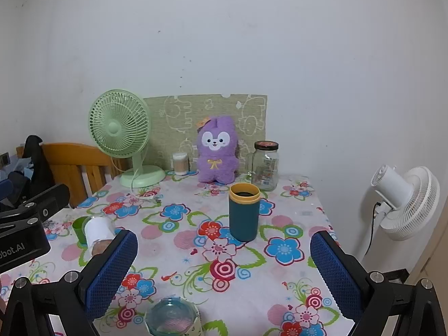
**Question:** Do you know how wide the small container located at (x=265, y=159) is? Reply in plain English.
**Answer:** The small container located at (x=265, y=159) measures 8.0 centimetres across.

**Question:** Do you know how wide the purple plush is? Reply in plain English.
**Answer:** The purple plush measures 12.3 centimetres across.

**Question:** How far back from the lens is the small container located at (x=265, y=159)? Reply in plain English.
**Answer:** The distance from the camera to the small container located at (x=265, y=159) is 60.3 centimetres.

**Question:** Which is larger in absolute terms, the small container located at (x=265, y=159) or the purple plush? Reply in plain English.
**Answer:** When the small container located at (x=265, y=159) is compared to the purple plush, the one with the greater longest dimension is the purple plush.

